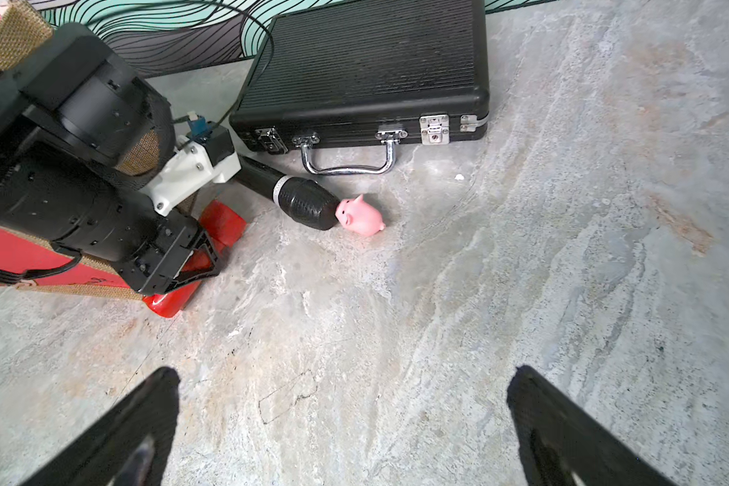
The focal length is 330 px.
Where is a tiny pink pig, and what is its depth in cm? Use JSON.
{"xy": [362, 219], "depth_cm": 32.2}
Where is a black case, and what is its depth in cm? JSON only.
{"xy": [378, 61], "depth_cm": 38.0}
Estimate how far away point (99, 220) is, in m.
0.246
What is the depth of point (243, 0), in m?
0.547
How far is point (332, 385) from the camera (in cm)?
28.2
